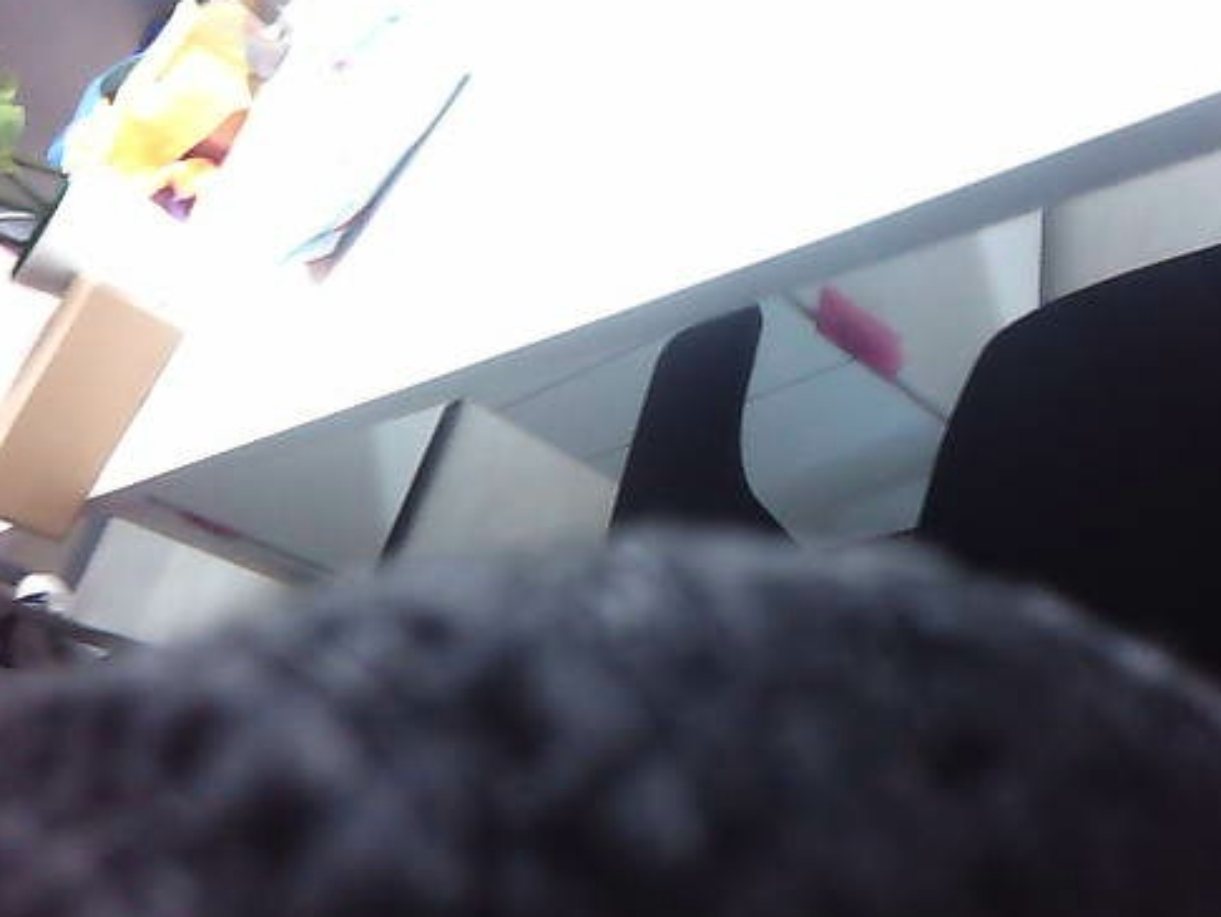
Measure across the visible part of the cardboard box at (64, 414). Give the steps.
True size ≈ 26.1 cm
Edge pixels: (3, 521), (128, 303)
Size in pixels = √((128 − 3)² + (521 − 303)²) = 251 px
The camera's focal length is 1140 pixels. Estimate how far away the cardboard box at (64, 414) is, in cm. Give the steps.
Depth = focal length × true size / size in pixels = 1140 × 26.1 / 251 = 118.5 cm
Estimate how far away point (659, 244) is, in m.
0.529
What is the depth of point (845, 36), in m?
0.496
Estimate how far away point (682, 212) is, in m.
0.527
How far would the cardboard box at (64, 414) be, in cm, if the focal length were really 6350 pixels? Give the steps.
Depth = focal length × true size / size in pixels = 6350 × 26.1 / 251 = 660.3 cm
